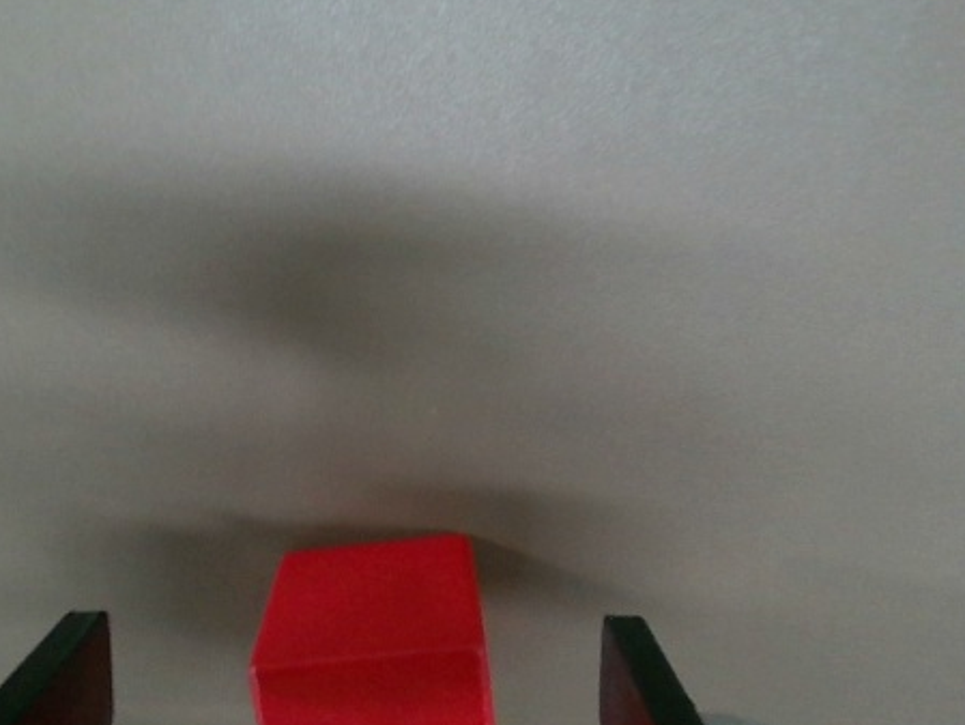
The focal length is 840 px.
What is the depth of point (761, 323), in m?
0.204
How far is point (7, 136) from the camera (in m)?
0.190
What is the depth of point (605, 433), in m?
0.210
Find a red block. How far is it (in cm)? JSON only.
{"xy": [368, 663], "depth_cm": 16.8}
